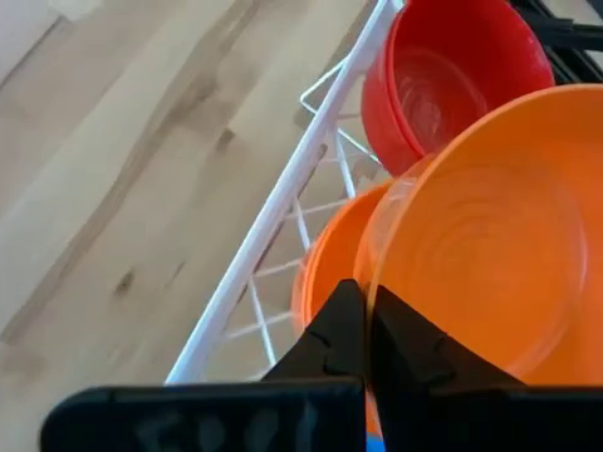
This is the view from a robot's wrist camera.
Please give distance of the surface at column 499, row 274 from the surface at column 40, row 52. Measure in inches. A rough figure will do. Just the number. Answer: 14
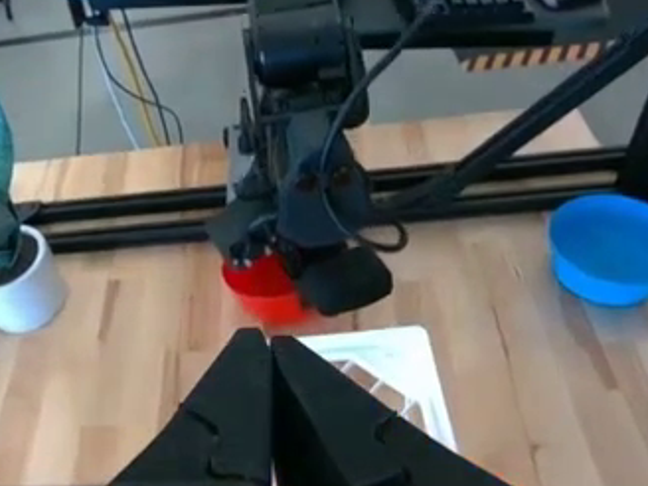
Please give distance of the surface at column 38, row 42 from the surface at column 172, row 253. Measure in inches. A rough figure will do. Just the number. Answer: 99
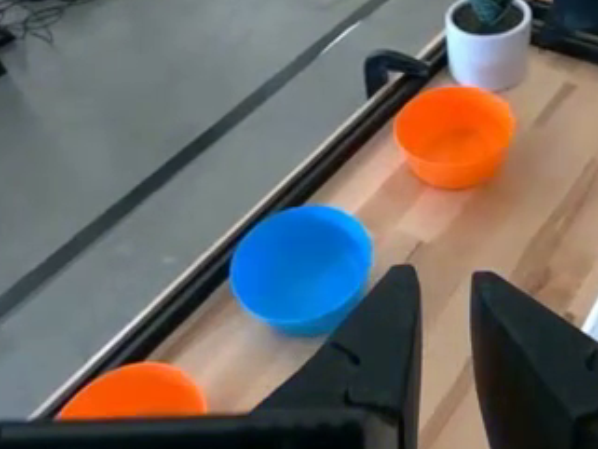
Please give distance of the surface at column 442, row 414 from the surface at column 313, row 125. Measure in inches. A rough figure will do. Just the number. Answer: 63
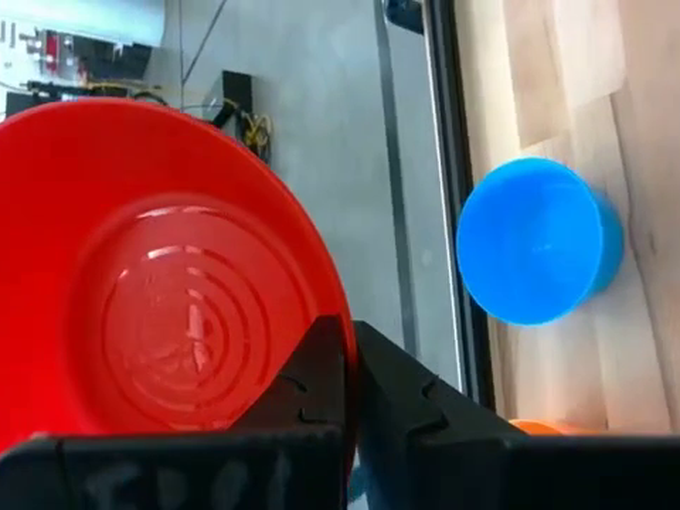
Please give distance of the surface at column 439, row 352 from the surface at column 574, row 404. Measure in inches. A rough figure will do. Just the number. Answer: 53
